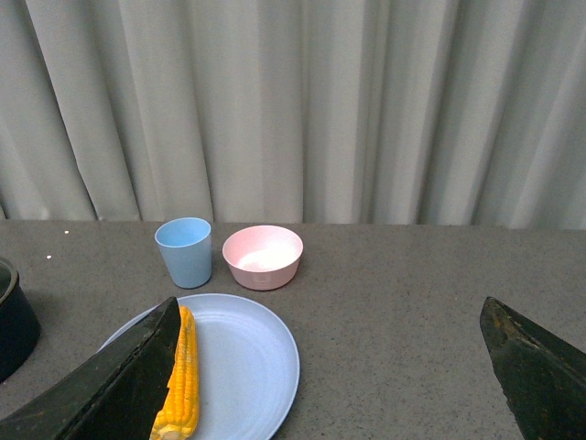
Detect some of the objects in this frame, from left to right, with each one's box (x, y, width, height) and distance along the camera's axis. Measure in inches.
1. black pot: [0, 258, 40, 124]; 16.4 in
2. gray curtain: [0, 0, 586, 228]; 23.5 in
3. blue cup: [155, 217, 57, 72]; 21.6 in
4. light blue plate: [178, 293, 121, 147]; 16.4 in
5. pink bowl: [222, 226, 81, 65]; 23.2 in

